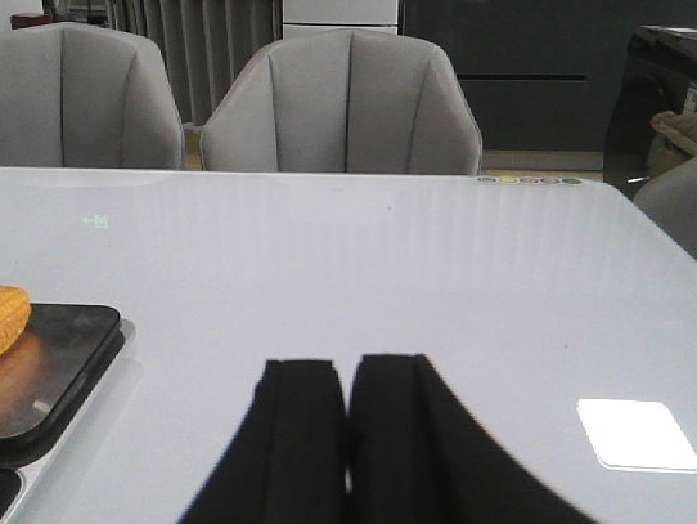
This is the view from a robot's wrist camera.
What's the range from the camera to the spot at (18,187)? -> About 812 mm
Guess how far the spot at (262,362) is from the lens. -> About 462 mm
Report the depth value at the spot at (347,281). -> About 580 mm
